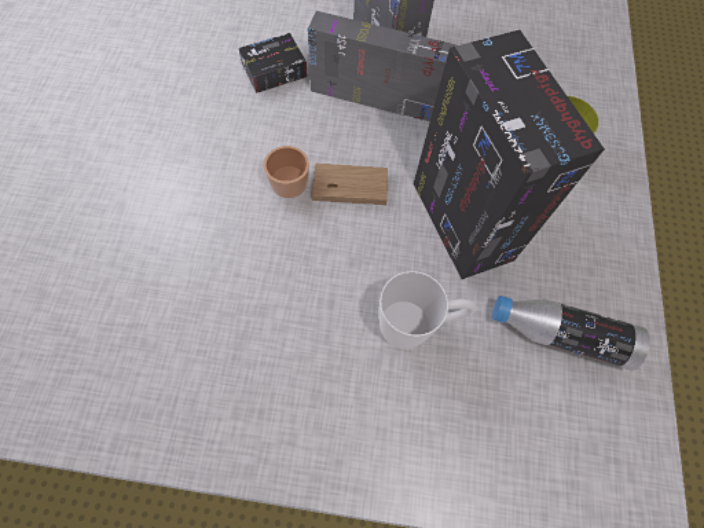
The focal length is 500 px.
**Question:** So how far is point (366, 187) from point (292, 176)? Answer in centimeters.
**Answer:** 10 centimetres

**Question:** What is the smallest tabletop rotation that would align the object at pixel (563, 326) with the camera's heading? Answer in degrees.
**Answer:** 78°

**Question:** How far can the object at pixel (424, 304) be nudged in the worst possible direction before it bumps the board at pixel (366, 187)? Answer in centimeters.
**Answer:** 13 centimetres

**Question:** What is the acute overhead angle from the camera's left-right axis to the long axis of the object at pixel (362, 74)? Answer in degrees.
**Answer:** 17°

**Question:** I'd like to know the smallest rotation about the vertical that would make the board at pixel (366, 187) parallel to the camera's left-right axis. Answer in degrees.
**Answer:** 3°

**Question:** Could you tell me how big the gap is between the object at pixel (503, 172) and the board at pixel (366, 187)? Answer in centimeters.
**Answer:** 4 centimetres

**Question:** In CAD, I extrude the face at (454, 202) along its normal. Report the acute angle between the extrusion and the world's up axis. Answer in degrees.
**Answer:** 90°

